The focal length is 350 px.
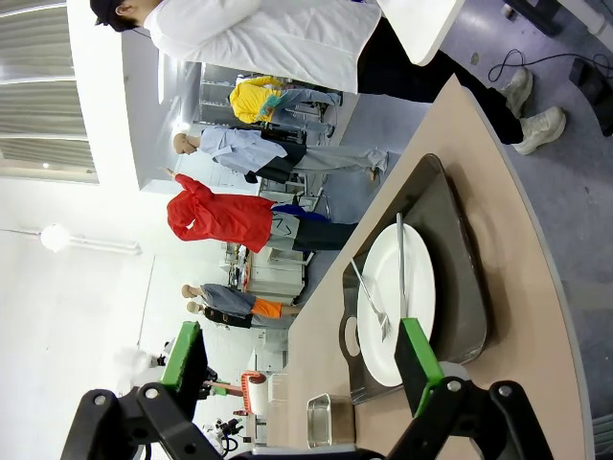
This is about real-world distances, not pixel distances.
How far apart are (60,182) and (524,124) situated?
536.6 cm

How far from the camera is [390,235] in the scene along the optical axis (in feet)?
1.873

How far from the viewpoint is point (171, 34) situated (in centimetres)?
79.7

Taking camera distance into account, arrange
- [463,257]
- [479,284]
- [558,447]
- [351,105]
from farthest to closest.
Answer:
[351,105] > [463,257] > [479,284] > [558,447]

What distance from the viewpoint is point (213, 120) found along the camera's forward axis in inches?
181.63

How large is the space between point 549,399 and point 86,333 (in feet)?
18.175

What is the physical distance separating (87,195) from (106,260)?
3.967 feet

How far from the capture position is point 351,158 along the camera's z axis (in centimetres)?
246.5

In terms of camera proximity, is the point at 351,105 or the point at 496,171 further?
the point at 351,105

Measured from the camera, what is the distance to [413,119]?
2.221m

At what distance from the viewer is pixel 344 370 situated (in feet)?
2.443

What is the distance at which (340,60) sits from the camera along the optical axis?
90.1 cm

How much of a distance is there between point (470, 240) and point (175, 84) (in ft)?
14.910

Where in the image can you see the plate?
(397,303)

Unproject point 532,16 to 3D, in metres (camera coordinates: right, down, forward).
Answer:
(0.903, -0.884, 0.973)

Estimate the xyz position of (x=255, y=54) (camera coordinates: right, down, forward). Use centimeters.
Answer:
(-14.8, -52.0, 88.7)

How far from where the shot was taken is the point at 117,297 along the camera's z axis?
4.810 metres
